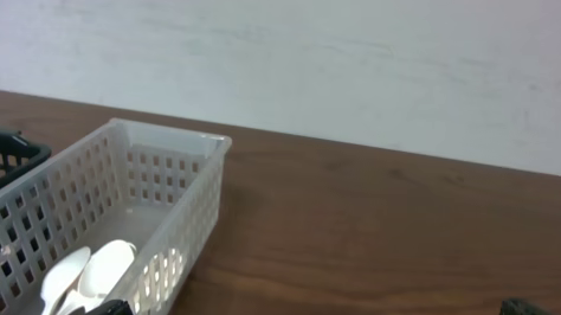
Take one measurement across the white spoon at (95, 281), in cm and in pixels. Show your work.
Physical size ≈ 6.3 cm
Endpoints: (73, 311), (124, 242)
Size in pixels = √((124 − 73)² + (311 − 242)²) = 86 px
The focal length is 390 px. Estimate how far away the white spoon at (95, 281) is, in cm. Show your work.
Distance from the camera = focal length × physical size ÷ size in pixels = 390 × 6.3 ÷ 86 = 28.6 cm
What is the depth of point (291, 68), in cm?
56.8
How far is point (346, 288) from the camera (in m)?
0.34
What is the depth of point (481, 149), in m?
0.61
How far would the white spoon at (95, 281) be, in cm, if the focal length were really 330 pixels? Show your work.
Distance from the camera = focal length × physical size ÷ size in pixels = 330 × 6.3 ÷ 86 = 24.2 cm
